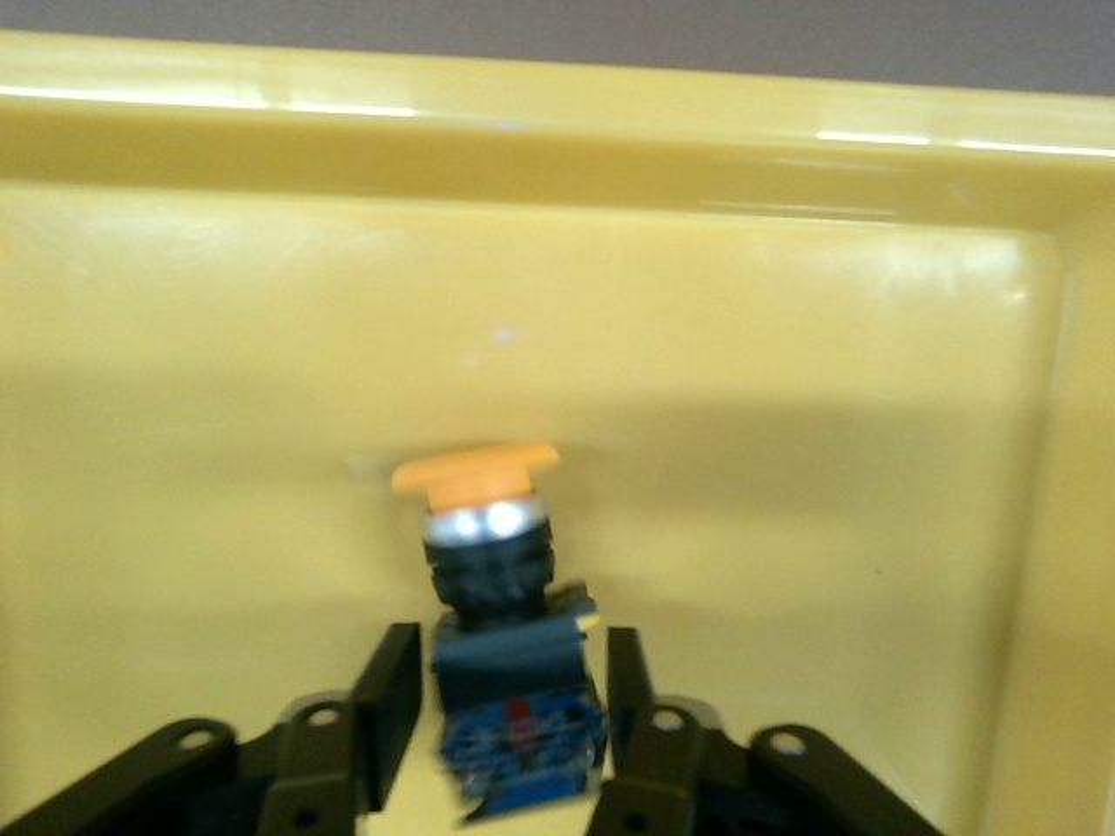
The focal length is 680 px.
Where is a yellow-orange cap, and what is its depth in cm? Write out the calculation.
Position in the image: (485, 474)
Endpoints: (400, 492), (558, 460)
Size in pixels = √((558 − 400)² + (492 − 460)²) = 161 px
Actual size ≈ 4.0 cm
Depth = focal length × actual size / size in pixels = 680 × 4.0 / 161 = 16.9 cm
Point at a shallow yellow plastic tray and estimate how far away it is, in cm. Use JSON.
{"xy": [798, 317], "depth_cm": 17.4}
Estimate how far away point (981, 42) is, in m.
0.17
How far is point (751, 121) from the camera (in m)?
0.14
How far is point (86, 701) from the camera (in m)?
0.18
